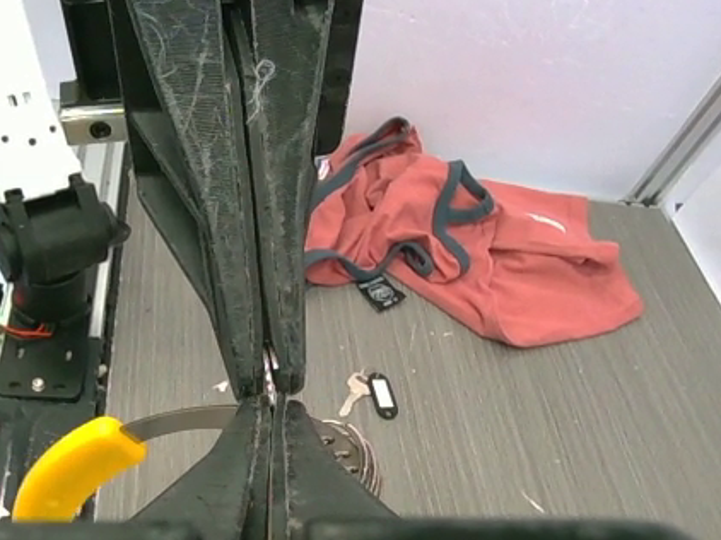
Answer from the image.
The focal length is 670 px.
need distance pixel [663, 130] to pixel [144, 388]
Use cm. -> Approx. 74.5 cm
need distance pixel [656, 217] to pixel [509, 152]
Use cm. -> Approx. 21.5 cm
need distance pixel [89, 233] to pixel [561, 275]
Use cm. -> Approx. 51.5 cm
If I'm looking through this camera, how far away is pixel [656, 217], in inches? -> Approx. 37.3 in
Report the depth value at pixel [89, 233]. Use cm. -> Approx. 49.0 cm
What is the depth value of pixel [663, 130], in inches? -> Approx. 36.9 in
